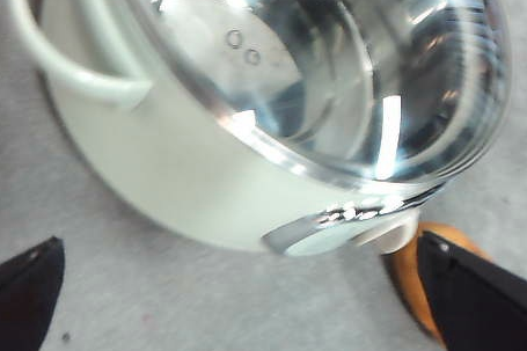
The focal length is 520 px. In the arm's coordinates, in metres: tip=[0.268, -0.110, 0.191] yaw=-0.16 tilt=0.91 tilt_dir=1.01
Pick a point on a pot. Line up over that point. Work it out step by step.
Pot: at (268, 46)
Spot straight below the gripper: (89, 335)
Gap right in the picture: about 0.103 m
Gap up in the picture: about 0.207 m
Picture right, in the arm's axes = (cos(yaw), sin(yaw)) = (cos(-0.16), sin(-0.16)) = (0.987, -0.159)
Picture up, in the arm's axes = (-sin(yaw), cos(yaw)) = (0.159, 0.987)
Move = gap right * picture right + gap up * picture up = 0.103 * (0.987, -0.159) + 0.207 * (0.159, 0.987) = (0.135, 0.188) m
Target = tip + move = (0.268, -0.110) + (0.135, 0.188) = (0.403, 0.078) m
Distance to move = sqrt(0.135^2 + 0.188^2) = 0.231 m
Already lined up (within 0.02 m)? 0.231 >= 0.02, so no
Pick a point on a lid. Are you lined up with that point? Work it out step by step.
Lid: at (355, 74)
Spot straight below the gripper: (89, 335)
Gap right in the picture: about 0.154 m
Gap up in the picture: about 0.176 m
Picture right, in the arm's axes = (cos(yaw), sin(yaw)) = (cos(-0.16), sin(-0.16)) = (0.987, -0.159)
Picture up, in the arm's axes = (-sin(yaw), cos(yaw)) = (0.159, 0.987)
Move = gap right * picture right + gap up * picture up = 0.154 * (0.987, -0.159) + 0.176 * (0.159, 0.987) = (0.180, 0.149) m
Target = tip + move = (0.268, -0.110) + (0.180, 0.149) = (0.448, 0.039) m
Distance to move = sqrt(0.180^2 + 0.149^2) = 0.234 m
Lined up (within 0.02 m)? 0.234 >= 0.02, so no
